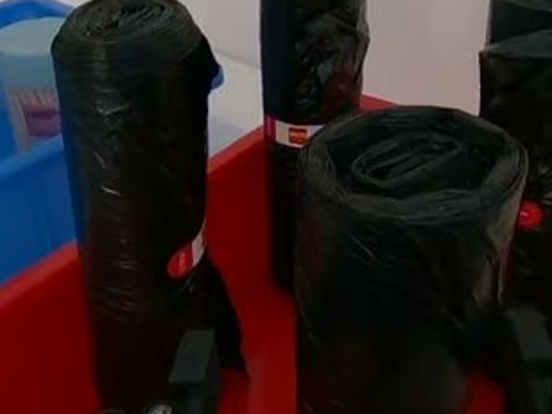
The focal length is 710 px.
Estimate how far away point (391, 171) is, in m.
0.14
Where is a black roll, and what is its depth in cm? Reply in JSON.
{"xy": [409, 190], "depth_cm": 13.2}
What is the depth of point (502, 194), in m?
0.13
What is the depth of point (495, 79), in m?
0.22
